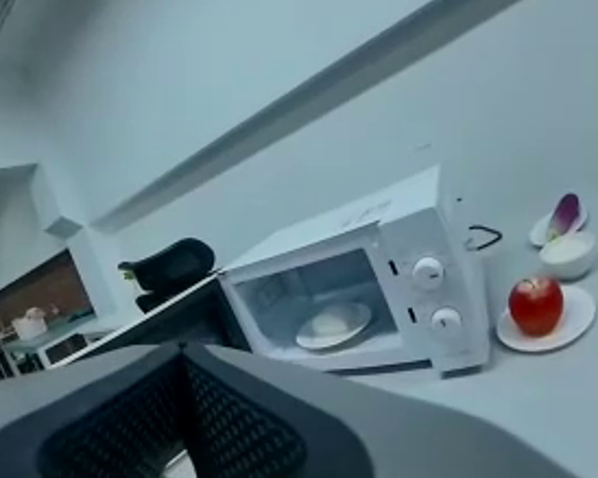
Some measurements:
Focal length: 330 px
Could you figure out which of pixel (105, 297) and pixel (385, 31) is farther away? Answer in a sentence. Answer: Between pixel (105, 297) and pixel (385, 31), the more distant from the lens is pixel (105, 297).
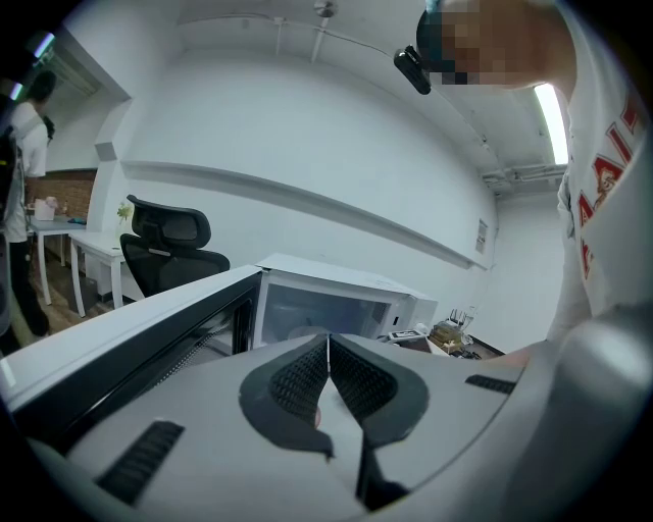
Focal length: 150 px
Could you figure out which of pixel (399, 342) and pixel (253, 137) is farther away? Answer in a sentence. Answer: Between pixel (399, 342) and pixel (253, 137), the more distant from the lens is pixel (253, 137).
